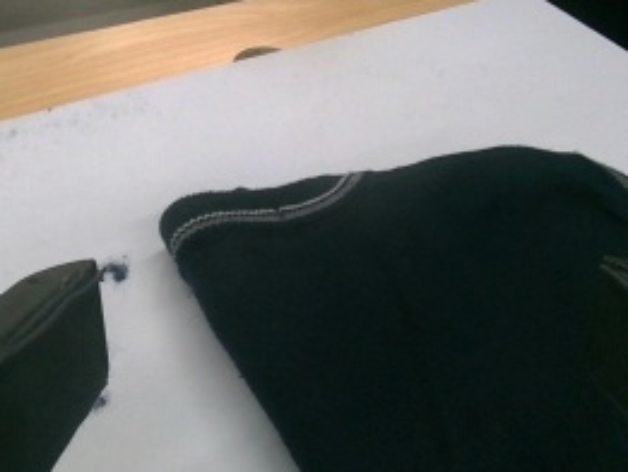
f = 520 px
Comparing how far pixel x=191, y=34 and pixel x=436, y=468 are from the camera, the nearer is pixel x=436, y=468.
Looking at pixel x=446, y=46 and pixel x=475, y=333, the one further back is pixel x=446, y=46.
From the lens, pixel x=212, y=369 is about nineteen centimetres away.
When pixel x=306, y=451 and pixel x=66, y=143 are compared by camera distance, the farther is pixel x=66, y=143.
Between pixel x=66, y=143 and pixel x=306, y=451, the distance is eighteen centimetres.
